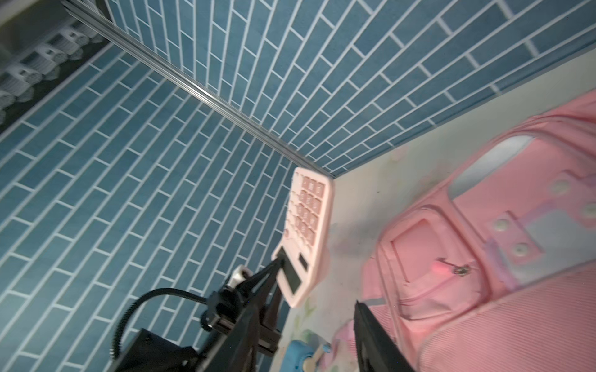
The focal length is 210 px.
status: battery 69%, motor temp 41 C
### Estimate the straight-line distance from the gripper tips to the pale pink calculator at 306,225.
6.3 inches

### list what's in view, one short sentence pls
A pink bag, a pale pink calculator, a black mechanism with a cable, dark gripper fingers and a blue-grey tiled wall.

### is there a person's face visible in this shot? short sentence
No, there's no face in view.

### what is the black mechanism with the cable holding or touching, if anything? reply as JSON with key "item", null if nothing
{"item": "pale pink calculator"}

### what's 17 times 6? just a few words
102

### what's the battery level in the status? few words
69%

